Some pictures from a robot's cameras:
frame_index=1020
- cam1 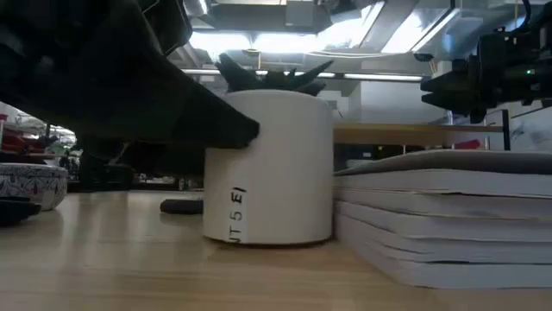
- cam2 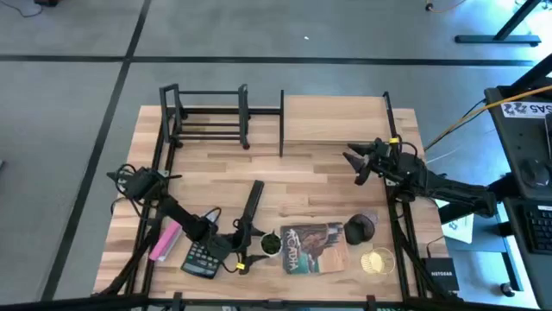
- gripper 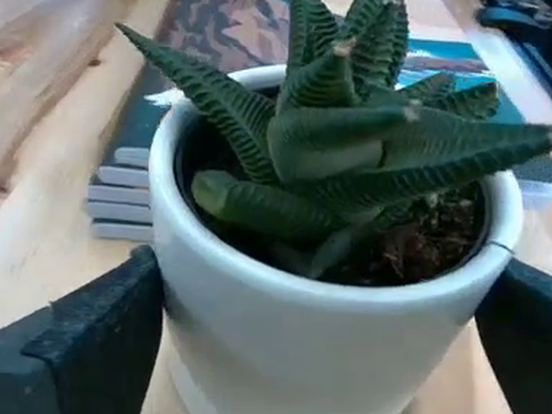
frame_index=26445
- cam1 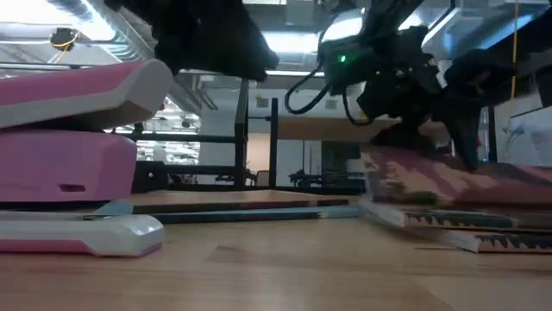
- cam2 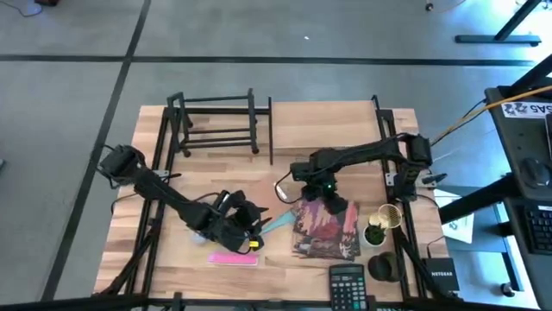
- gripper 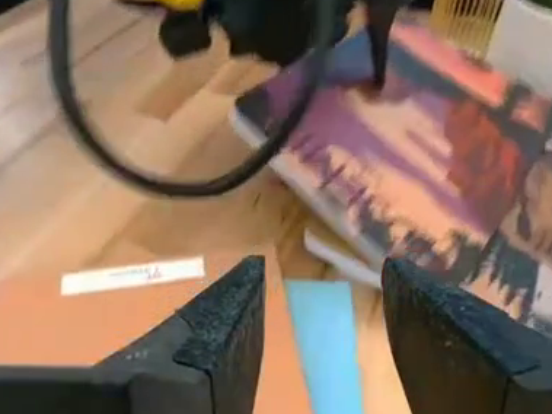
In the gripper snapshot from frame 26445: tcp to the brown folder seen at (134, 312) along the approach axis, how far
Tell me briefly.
About 123 mm, forward only.
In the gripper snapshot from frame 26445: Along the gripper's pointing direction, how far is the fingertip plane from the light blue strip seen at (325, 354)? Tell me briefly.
It's 102 mm.
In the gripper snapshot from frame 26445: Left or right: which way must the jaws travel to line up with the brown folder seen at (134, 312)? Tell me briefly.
Should be left.
